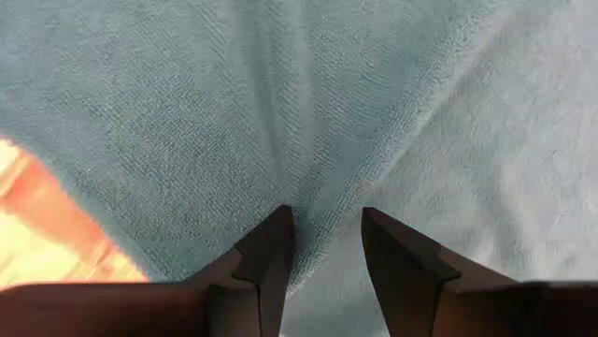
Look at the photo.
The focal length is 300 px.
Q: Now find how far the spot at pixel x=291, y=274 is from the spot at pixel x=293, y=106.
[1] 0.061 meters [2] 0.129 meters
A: [1]
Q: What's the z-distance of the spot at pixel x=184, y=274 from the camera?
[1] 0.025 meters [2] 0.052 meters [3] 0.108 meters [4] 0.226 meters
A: [3]
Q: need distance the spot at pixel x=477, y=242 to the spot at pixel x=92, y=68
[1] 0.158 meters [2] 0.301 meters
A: [1]
